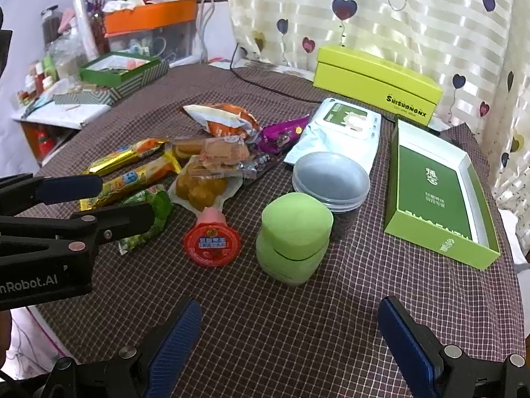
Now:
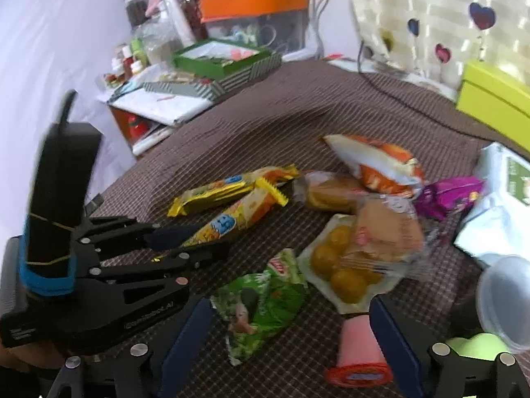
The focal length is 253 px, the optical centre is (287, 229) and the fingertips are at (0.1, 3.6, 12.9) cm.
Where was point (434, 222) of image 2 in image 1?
[267, 152]
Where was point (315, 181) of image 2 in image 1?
[179, 140]
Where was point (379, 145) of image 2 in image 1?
[221, 106]
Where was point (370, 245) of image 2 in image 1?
[207, 160]
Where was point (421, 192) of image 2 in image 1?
[258, 136]
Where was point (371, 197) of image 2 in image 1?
[214, 139]
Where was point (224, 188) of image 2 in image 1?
[119, 157]
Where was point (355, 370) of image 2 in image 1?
[200, 232]
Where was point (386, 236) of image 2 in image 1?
[219, 153]
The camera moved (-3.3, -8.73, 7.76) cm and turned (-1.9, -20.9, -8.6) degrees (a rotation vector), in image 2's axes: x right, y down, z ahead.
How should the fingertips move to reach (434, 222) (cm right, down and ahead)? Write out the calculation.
Same point in image 1: (267, 152)
Lens distortion: large, but it mostly cancels out here
With the camera's turn undone = (267, 152) rotated by (1.9, 20.9, 8.6) degrees = (375, 144)
Shift in y = 144 - 222 = -78 px
Pixels from centre = 144 - 229 = -85 px
Depth = (focal length * move down - pixels from centre * move ahead) / shift = (253 * (-8.73) - (-85) * 7.76) / (-78) = (-2208.69 - (-659.6)) / (-78) = -1549.09 / (-78) = 19.9 cm
Right of the camera ~ 13.1 cm
Down from the camera ~ -0.6 cm
From the fingertips = (right, down, depth) - fingertips = (13.1, -0.6, 19.9) - (0.1, 3.6, 12.9) = (13.0, -4.2, 7.0) cm
Would closing now pinch that exact spot? no
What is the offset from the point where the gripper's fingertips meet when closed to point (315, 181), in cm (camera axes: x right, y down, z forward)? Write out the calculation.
Same point in image 1: (179, 140)
Lens distortion: too large to triangulate
Estimated depth ~ 22.3 cm
Right of the camera = (x - centre x) * depth / focal length = (315 - 287) * 22.3 / 253 = 2.5 cm
Down from the camera = (y - centre y) * depth / focal length = (181 - 229) * 22.3 / 253 = -4.2 cm
From the fingertips = (right, down, depth) - fingertips = (2.5, -4.2, 22.3) - (0.1, 3.6, 12.9) = (2.4, -7.8, 9.4) cm
Would closing now pinch that exact spot? no
